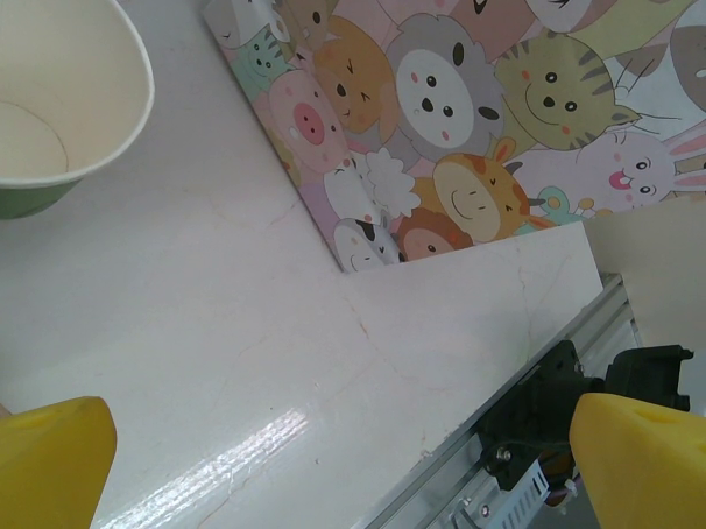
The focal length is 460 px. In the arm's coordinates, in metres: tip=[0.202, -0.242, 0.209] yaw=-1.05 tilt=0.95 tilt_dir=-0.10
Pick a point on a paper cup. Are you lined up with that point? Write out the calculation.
Paper cup: at (57, 85)
Where the gripper would land, going straight down: (110, 393)
Gap right in the image ≈ -0.050 m
Gap up in the image ≈ 0.139 m
Image right, in the arm's axes = (cos(yaw), sin(yaw)) = (cos(-1.05), sin(-1.05)) = (0.498, -0.867)
Image up, in the arm's axes = (-sin(yaw), cos(yaw)) = (0.867, 0.498)
Move = gap right × image right + gap up × image up = -0.050 × (0.498, -0.867) + 0.139 × (0.867, 0.498) = (0.096, 0.113) m
New position = tip + move = (0.202, -0.242) + (0.096, 0.113) = (0.298, -0.129) m
Length of the move = √(0.096² + 0.113²) = 0.148 m
Lined up (within 0.02 m)? 0.148 ≥ 0.02, so no
